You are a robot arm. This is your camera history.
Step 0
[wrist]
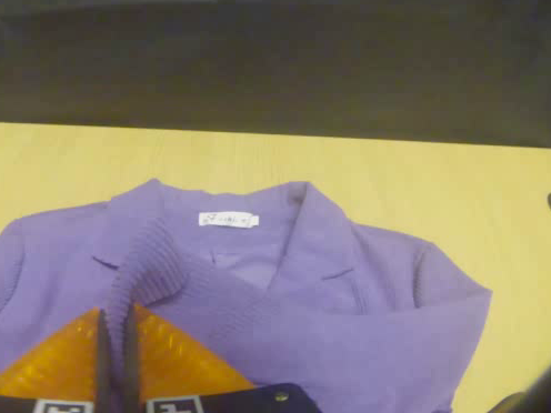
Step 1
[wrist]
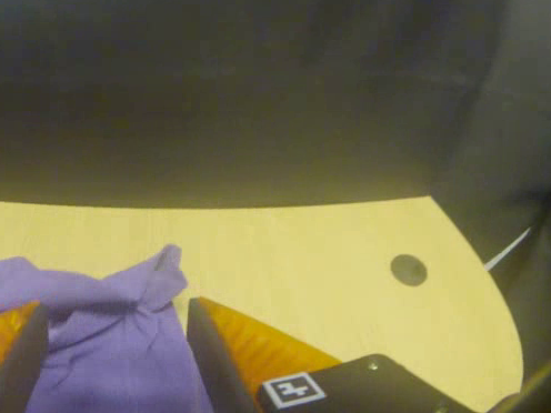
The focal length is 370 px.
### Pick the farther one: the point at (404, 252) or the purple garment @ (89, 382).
The point at (404, 252).

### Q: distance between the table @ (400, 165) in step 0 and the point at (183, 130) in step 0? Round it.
Approx. 28 cm.

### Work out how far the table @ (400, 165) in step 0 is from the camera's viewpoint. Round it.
Approx. 42 cm.

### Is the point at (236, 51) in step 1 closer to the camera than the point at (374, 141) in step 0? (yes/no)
Yes.

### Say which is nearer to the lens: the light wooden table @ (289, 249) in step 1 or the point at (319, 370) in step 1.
The point at (319, 370) in step 1.

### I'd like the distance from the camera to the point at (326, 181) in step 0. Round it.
Approx. 38 cm.

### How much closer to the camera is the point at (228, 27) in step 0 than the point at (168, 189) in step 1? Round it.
7 cm.

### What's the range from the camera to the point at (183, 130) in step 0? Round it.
Approx. 43 cm.

